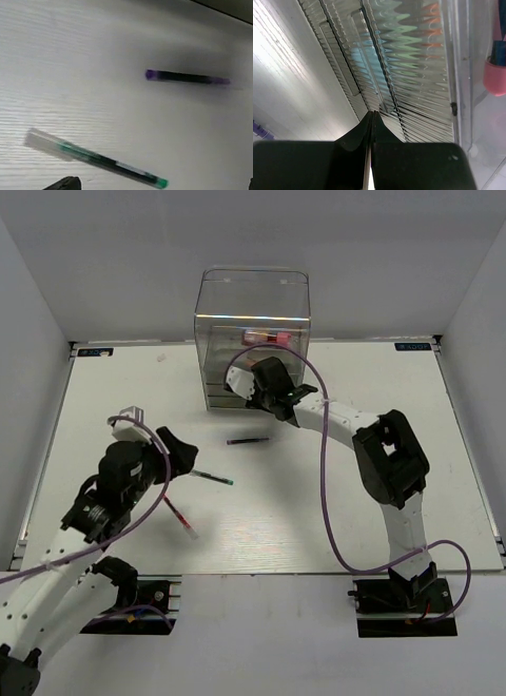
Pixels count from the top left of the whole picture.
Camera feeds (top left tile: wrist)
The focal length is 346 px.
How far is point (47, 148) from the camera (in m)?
0.306
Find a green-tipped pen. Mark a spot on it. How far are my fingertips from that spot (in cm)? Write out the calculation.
Where the fingertips would meet: pixel (162, 185), depth ≈ 14.9 cm
Green-tipped pen: pixel (94, 159), depth ≈ 32.1 cm
Forward = object depth - fingertip depth = 32.1 - 14.9 = 17.2 cm
Right of the fingertips ≈ -7.0 cm
Down from the fingertips ≈ -0.5 cm
Total distance = √(forward² + right² + down²) = √(17.2² + (-7.0)² + (-0.5)²) = 18.6 cm
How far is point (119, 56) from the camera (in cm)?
36.1
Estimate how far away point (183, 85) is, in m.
0.397
